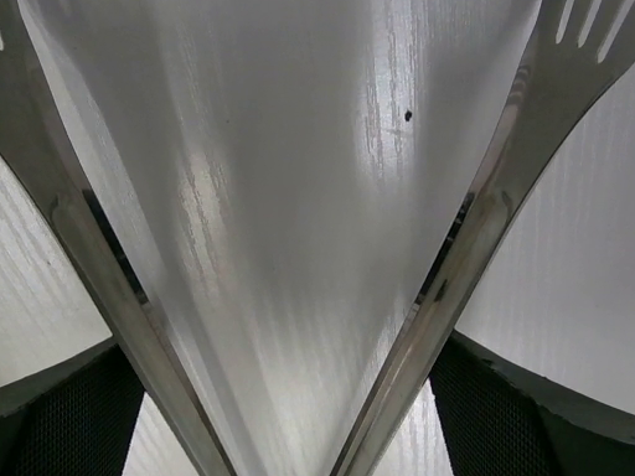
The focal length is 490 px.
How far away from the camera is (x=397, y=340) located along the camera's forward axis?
153 mm

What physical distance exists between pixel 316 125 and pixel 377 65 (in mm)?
19

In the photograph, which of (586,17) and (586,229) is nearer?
(586,17)

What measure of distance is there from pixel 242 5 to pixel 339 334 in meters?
0.095

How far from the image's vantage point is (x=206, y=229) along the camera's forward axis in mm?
131

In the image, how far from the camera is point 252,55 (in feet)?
0.358

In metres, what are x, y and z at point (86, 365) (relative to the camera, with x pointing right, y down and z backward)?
(-0.050, 0.027, -0.101)

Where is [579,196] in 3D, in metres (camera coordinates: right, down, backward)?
(0.068, -0.011, -0.130)

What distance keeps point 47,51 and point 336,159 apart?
0.070m

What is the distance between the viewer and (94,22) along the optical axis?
0.342ft

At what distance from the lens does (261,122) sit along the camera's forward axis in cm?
11.7

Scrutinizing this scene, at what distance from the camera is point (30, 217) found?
0.127 metres

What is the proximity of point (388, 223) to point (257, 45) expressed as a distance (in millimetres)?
56

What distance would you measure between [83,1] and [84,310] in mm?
85

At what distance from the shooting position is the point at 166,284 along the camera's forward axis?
0.139 m

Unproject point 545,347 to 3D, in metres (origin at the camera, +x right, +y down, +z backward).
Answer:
(0.073, 0.035, -0.157)

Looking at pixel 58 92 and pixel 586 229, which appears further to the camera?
pixel 586 229

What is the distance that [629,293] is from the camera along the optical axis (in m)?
0.147

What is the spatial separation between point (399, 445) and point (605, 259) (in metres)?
0.097

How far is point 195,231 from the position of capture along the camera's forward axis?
131 millimetres

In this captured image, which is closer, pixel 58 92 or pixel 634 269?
pixel 58 92
